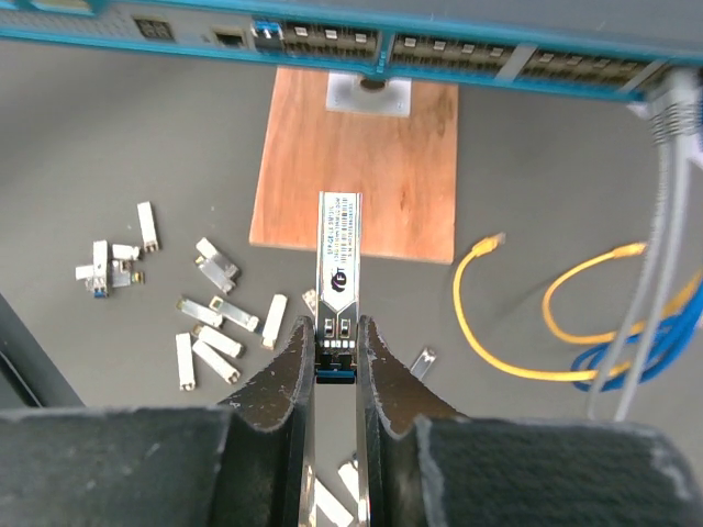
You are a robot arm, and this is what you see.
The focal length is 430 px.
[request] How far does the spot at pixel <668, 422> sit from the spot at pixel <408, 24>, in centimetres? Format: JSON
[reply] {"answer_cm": 47.9}
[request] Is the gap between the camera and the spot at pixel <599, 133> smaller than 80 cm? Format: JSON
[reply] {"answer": true}
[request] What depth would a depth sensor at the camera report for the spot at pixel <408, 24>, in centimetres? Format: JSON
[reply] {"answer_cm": 19.0}
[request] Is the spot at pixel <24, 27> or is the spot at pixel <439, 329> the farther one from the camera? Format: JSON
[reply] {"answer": "spot at pixel <439, 329>"}
